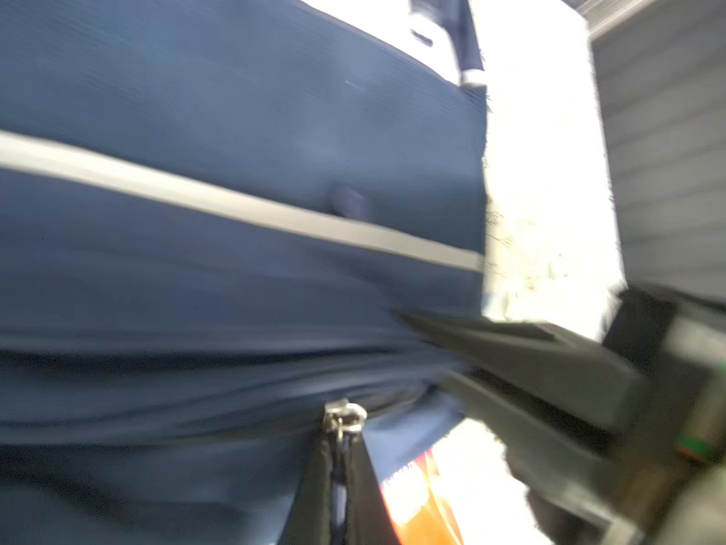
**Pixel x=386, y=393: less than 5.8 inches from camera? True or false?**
true

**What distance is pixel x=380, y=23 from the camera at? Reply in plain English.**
I'd estimate 5.7 inches.

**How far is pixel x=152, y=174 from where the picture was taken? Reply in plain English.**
The camera is 3.2 inches from pixel x=152, y=174.

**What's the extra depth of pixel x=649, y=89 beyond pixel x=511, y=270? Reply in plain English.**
Approximately 7.6 inches.

